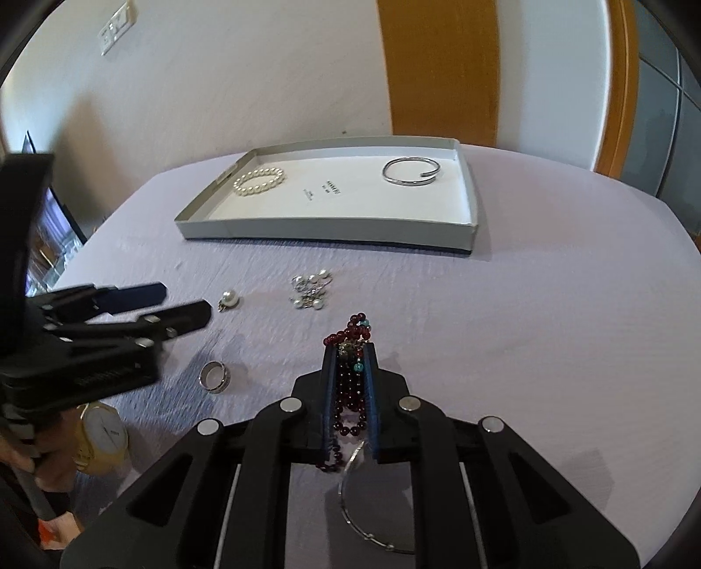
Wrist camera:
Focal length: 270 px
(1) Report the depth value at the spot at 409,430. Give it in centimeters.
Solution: 6.6cm.
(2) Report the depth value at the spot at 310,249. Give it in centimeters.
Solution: 22.0cm.
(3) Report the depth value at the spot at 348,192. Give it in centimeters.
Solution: 27.2cm.
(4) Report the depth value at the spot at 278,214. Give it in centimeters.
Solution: 26.4cm.
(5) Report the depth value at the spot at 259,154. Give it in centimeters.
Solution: 36.6cm.
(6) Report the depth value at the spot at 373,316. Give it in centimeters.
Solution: 16.9cm.
